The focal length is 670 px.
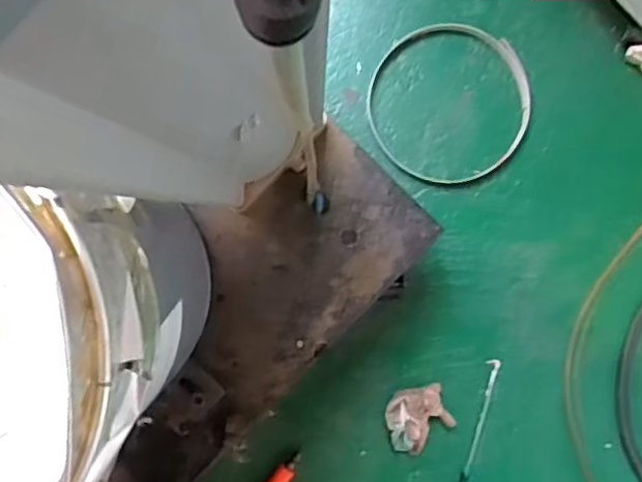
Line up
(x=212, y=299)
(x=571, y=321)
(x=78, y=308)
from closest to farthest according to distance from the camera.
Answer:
(x=78, y=308), (x=212, y=299), (x=571, y=321)

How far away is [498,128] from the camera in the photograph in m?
0.877

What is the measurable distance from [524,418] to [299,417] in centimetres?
29.7

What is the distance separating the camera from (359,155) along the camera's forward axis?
0.706m

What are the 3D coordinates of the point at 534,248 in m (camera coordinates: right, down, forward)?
(0.282, 0.010, 0.880)

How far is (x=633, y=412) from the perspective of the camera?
36.00 inches

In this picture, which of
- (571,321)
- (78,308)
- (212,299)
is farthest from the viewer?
(571,321)

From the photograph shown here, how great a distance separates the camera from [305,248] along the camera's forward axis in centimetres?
71.2

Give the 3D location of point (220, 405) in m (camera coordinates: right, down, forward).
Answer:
(-0.108, 0.176, 0.712)

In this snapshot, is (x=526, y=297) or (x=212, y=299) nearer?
(x=212, y=299)

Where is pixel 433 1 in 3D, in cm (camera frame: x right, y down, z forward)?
(14.7, -31.5, 87.6)

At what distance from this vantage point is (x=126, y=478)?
0.713 m

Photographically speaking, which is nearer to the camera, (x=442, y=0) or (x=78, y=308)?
(x=78, y=308)

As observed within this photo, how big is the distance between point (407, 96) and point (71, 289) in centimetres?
63.2

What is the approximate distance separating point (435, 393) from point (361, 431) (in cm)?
11.2

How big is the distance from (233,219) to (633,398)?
60.5 cm

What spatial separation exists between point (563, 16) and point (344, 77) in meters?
0.296

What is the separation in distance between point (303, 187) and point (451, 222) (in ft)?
0.850

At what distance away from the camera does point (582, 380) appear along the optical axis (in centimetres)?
86.6

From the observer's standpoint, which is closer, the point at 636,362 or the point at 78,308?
the point at 78,308

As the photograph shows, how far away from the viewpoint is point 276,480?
0.870 meters

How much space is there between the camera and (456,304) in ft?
2.869

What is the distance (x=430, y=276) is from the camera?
87.8 centimetres
